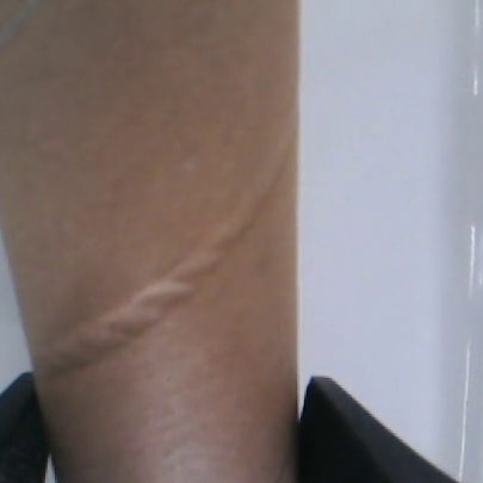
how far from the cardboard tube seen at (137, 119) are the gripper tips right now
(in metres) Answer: approximately 0.067 m
